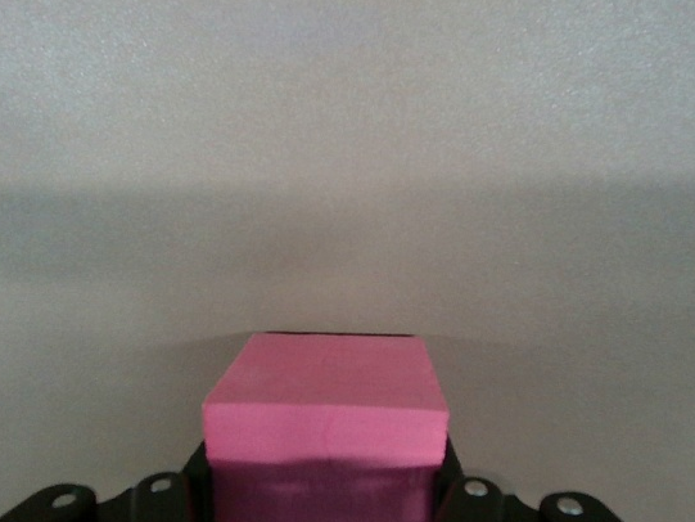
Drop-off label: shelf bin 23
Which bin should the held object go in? Shelf bin 23
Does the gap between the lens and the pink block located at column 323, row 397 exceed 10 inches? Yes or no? no
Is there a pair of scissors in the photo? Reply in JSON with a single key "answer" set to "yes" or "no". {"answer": "no"}
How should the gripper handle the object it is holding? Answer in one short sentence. Hold it gently by its sides so it doesn't get squashed.
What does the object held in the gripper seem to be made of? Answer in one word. Foam
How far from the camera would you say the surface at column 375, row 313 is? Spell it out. seven inches
